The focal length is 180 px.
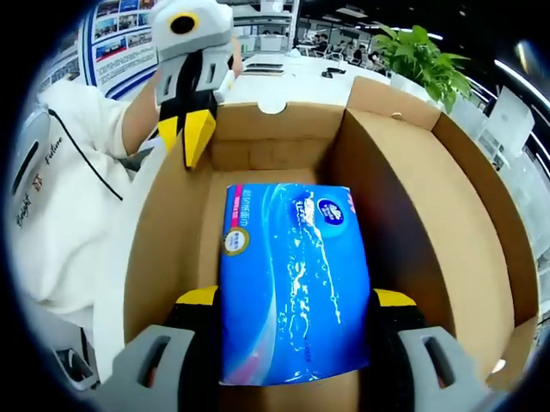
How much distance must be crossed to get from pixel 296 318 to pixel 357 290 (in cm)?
3.7

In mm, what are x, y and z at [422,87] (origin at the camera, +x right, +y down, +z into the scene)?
(409, -377, 344)

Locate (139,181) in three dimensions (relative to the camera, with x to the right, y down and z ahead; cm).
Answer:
(-22.3, -4.2, 19.9)

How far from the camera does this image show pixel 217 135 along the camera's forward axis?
16.7 centimetres

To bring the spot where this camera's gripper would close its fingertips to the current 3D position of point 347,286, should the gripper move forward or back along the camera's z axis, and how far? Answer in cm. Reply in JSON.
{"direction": "back", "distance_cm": 3.7}

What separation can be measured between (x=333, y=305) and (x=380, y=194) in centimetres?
8.4

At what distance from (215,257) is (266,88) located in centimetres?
47.0

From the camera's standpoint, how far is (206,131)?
0.128 m

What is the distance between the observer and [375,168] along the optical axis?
126mm

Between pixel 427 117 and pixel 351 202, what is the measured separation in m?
0.170

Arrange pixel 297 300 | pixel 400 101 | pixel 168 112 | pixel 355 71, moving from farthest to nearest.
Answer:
1. pixel 355 71
2. pixel 400 101
3. pixel 168 112
4. pixel 297 300

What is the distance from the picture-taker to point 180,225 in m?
0.124

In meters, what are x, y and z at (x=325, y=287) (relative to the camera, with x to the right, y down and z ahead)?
(0.019, 0.042, 0.090)

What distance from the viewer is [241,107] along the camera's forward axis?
0.145 m

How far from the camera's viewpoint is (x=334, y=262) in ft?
0.321

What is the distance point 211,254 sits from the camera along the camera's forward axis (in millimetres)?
154

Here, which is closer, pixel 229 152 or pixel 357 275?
pixel 357 275

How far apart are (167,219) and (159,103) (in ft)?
0.361

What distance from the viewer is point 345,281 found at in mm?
92

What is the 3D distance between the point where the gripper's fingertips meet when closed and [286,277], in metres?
0.044

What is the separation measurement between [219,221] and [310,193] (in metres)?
0.102

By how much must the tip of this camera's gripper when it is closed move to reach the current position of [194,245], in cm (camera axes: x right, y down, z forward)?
(-9.7, -2.2, 1.8)

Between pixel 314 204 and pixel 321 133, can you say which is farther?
pixel 321 133

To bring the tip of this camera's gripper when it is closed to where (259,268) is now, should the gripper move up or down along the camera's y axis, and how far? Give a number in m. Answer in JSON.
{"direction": "up", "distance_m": 0.024}

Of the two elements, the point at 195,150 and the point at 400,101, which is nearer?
the point at 195,150

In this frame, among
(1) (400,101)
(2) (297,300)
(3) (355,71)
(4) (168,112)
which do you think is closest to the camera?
(2) (297,300)

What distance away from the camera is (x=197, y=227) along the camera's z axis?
15.7 centimetres
